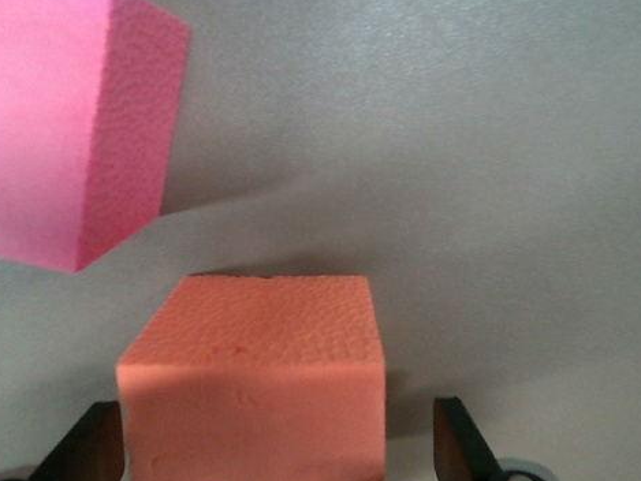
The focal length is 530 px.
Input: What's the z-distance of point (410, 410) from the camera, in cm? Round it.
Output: 18
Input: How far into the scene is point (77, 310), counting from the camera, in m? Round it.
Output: 0.18
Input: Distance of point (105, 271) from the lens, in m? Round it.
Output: 0.17
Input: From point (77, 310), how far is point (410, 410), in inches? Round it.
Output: 5
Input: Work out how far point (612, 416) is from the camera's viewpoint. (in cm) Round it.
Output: 18
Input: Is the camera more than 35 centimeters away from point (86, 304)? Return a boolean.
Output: false
